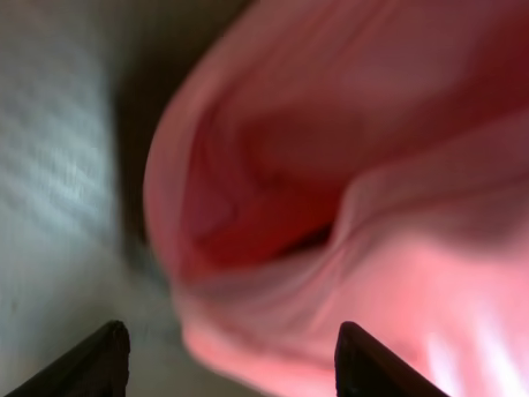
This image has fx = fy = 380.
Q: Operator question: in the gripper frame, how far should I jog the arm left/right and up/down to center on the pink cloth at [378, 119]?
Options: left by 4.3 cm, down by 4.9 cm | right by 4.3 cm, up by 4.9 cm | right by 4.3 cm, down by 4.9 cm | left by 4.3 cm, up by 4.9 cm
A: right by 4.3 cm, up by 4.9 cm
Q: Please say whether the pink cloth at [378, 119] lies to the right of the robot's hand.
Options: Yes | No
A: Yes
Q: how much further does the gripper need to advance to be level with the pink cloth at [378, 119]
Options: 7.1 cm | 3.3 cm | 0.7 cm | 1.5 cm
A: 3.3 cm
